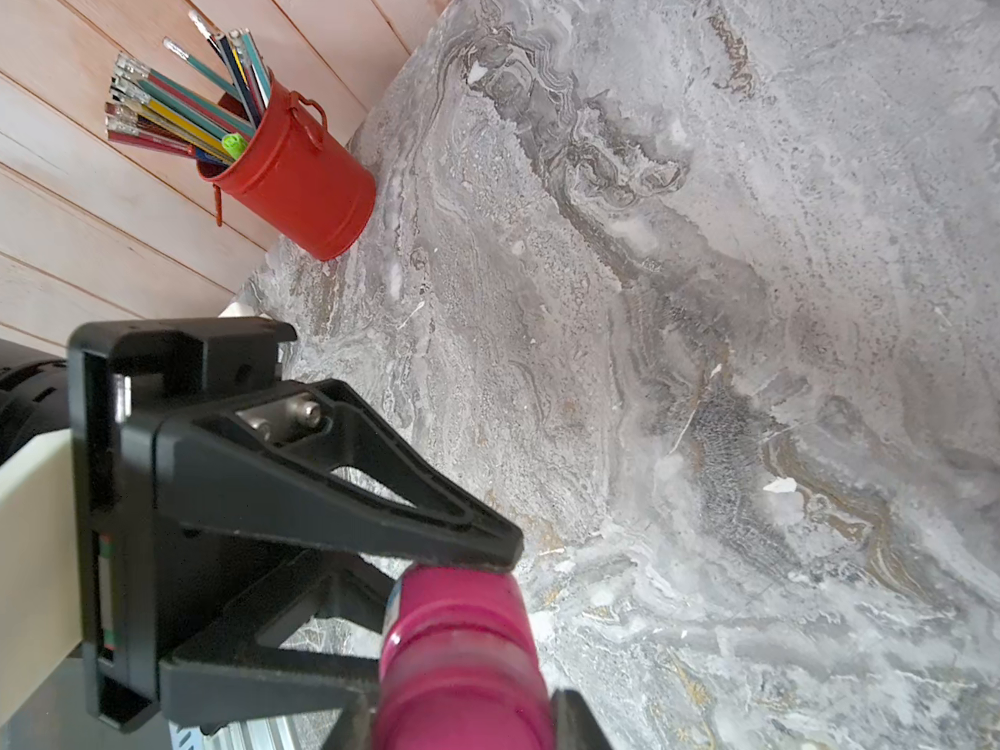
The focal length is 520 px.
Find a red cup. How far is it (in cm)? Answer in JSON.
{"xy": [295, 178], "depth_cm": 41.5}
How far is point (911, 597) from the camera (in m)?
0.204
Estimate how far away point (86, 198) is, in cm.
50.3
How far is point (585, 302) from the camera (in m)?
0.321
